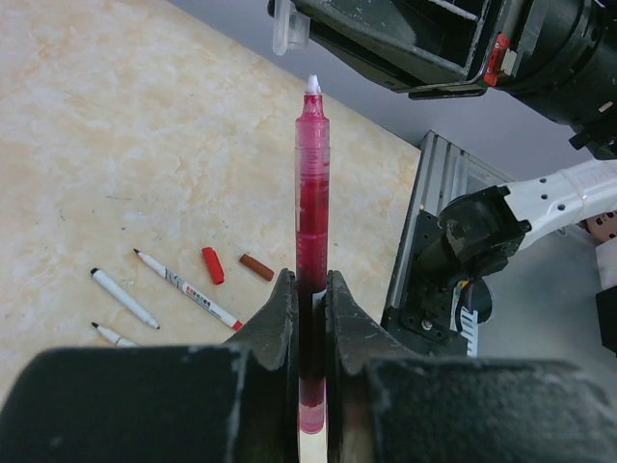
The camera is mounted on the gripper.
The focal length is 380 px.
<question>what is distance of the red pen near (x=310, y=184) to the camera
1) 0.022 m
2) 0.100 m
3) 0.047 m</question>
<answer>2</answer>
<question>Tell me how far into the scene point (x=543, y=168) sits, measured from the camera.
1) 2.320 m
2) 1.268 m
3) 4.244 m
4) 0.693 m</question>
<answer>4</answer>
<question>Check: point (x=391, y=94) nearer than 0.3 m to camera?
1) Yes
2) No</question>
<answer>2</answer>
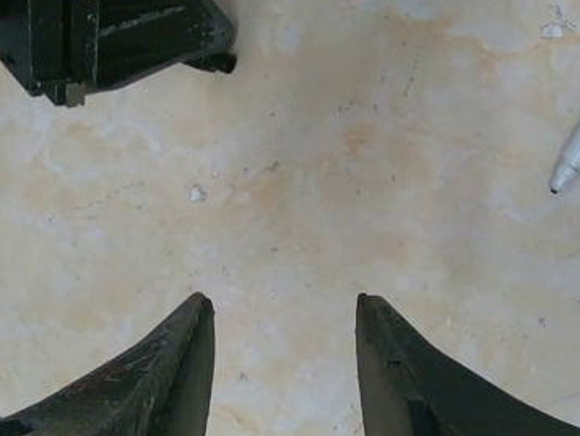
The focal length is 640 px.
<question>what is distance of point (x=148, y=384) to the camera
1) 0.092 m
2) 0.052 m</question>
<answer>1</answer>
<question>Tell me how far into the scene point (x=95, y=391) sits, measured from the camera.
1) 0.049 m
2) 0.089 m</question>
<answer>2</answer>
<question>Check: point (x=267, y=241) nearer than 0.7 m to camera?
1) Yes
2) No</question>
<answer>1</answer>
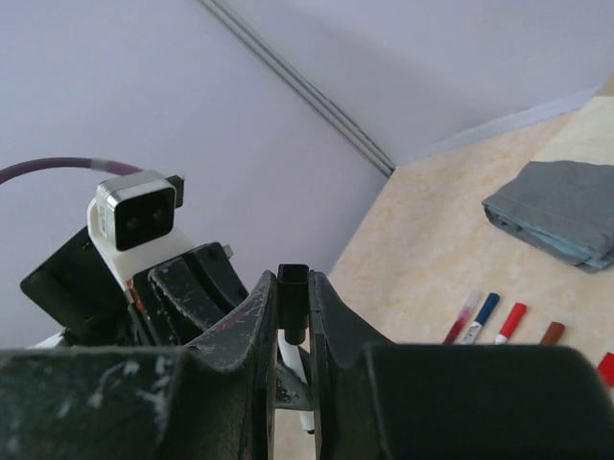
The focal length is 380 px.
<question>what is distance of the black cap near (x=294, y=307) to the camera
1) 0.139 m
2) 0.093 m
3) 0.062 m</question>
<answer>1</answer>
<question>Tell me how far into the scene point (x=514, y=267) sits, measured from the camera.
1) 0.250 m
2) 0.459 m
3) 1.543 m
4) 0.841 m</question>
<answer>2</answer>
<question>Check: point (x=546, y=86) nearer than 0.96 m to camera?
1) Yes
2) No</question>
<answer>1</answer>
